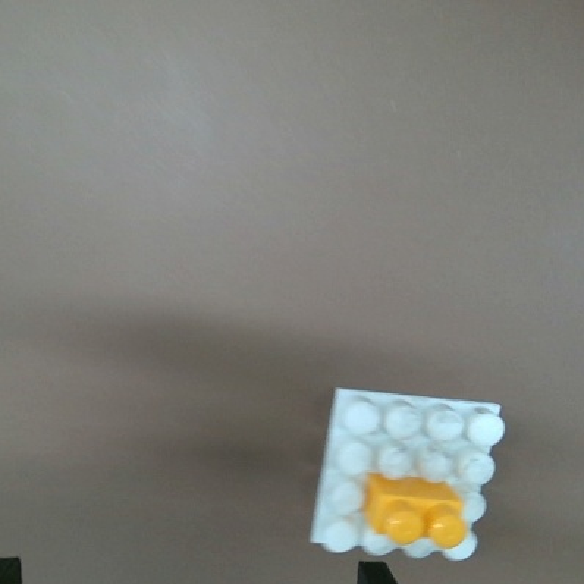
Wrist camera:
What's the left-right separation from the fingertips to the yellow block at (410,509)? The side-to-side move that centers the gripper on the yellow block at (410,509) is 5.4 inches right.
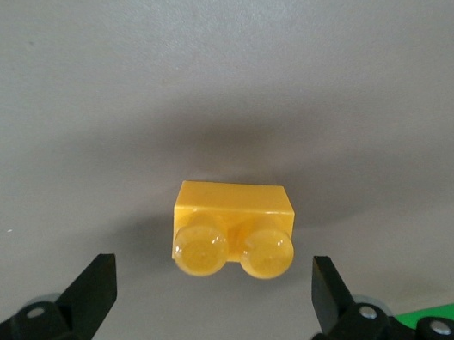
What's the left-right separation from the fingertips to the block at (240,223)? The side-to-side move that centers the gripper on the block at (240,223) is 0.5 inches right.
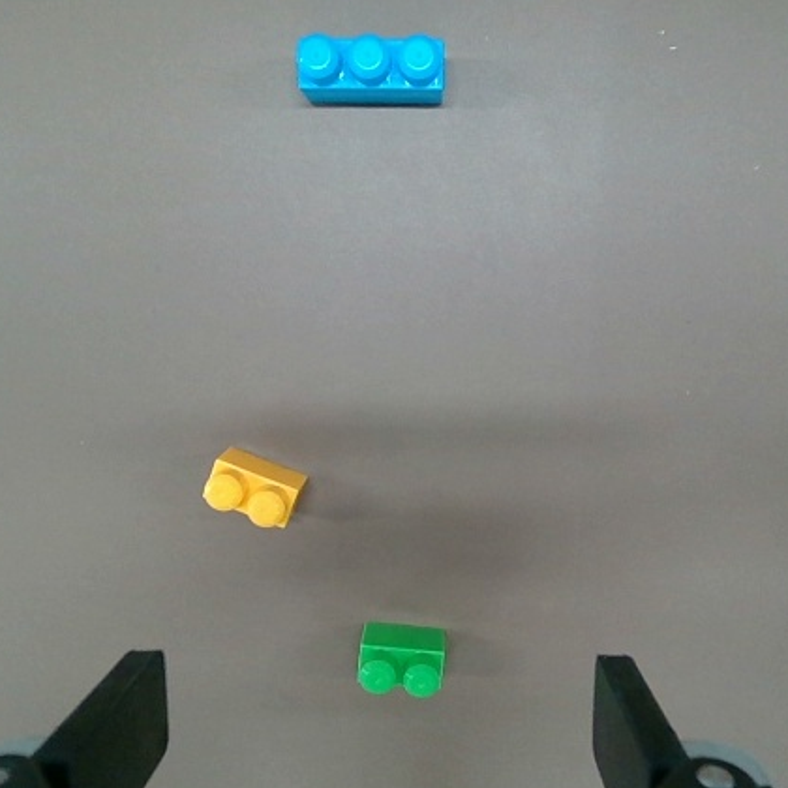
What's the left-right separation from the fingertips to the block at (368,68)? The side-to-side move that centers the gripper on the block at (368,68) is 1.1 inches left.
